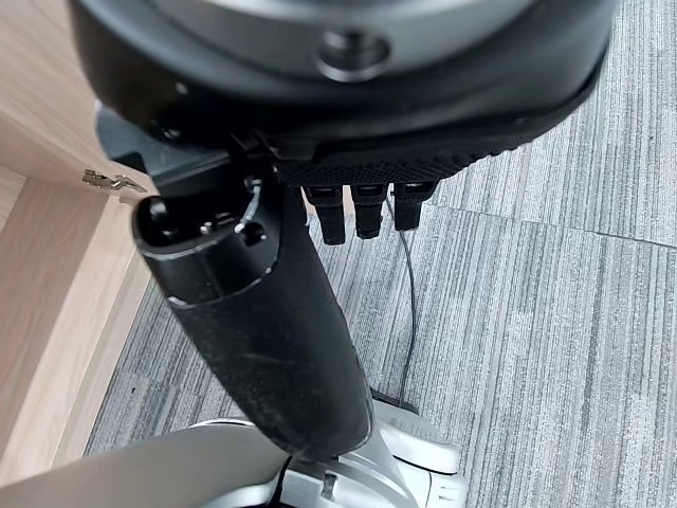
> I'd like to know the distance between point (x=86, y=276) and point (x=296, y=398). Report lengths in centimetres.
about 68 centimetres
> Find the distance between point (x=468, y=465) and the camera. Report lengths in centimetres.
about 49 centimetres
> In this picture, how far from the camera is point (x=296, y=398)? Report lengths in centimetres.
about 9 centimetres
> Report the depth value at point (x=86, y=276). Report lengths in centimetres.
about 60 centimetres
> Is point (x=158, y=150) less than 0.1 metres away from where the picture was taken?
yes
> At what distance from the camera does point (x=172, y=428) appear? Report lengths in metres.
about 0.57 metres
